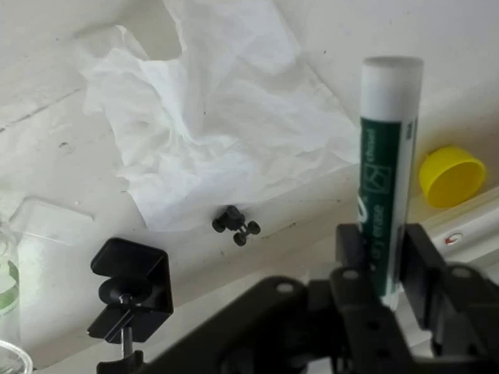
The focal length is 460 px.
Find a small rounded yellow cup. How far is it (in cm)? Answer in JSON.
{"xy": [453, 177], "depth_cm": 43.6}
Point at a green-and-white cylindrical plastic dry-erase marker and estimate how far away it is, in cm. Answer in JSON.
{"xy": [390, 128], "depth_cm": 13.6}
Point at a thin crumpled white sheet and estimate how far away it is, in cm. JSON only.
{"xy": [240, 107], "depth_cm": 33.9}
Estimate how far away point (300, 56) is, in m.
0.326
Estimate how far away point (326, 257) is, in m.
0.514
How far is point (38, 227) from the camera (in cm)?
37.6
